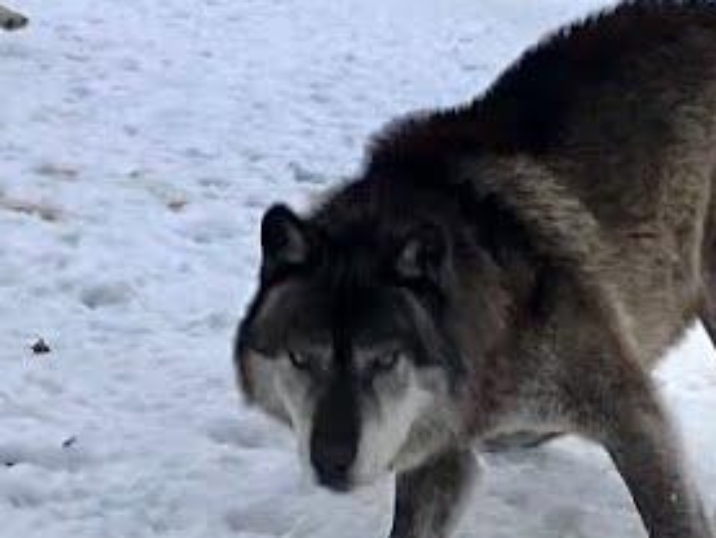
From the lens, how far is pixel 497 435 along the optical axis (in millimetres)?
3048

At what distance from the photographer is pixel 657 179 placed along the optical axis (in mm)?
3354

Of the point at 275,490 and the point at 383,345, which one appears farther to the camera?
the point at 275,490

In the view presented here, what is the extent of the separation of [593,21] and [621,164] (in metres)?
0.56

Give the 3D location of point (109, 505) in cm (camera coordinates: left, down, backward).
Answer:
(66, 63, -341)

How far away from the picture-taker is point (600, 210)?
10.5ft

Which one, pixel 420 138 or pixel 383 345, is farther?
pixel 420 138

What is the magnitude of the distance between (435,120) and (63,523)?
4.69 feet

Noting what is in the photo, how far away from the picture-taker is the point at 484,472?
3.45 metres

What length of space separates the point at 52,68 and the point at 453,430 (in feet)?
20.2

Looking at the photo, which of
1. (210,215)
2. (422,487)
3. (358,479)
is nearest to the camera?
(358,479)

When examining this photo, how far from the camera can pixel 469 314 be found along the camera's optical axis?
112 inches

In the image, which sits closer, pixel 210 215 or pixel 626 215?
pixel 626 215

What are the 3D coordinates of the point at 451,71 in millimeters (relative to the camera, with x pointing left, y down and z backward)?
(-732, -1560, -10086)

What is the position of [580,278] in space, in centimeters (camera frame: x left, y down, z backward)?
(-52, 2, -301)

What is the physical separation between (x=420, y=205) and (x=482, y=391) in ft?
1.53

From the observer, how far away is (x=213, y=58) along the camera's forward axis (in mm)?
9346

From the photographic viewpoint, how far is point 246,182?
258 inches

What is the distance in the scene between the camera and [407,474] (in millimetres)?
3077

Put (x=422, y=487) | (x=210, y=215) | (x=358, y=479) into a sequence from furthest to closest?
(x=210, y=215) → (x=422, y=487) → (x=358, y=479)

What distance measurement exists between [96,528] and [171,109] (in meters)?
4.81

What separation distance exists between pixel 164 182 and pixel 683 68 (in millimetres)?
3416

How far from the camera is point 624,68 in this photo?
3461 mm
